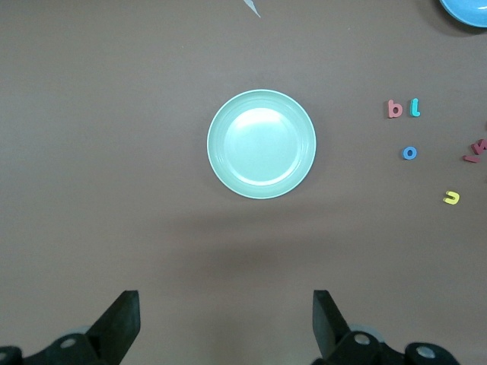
**Question:** Find the true width of the green plate. No need to be exact.
**Answer:** roughly 20cm

**Question:** Estimate depth: the green plate. No need to be exact.
**Answer:** Around 55cm.

